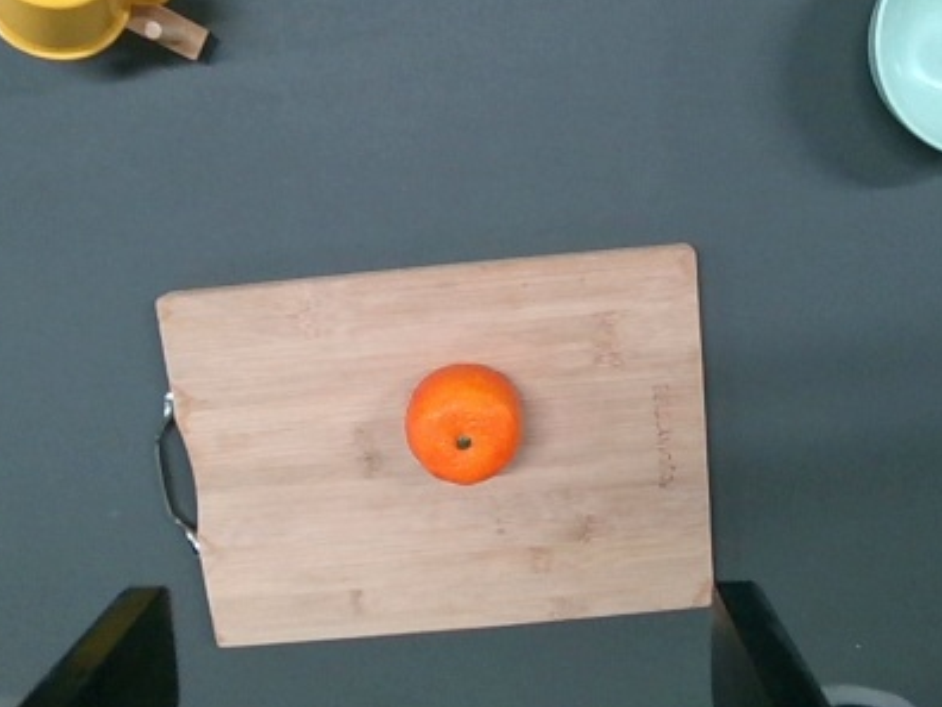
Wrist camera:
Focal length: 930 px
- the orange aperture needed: 6.8 cm
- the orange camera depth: 51.8 cm
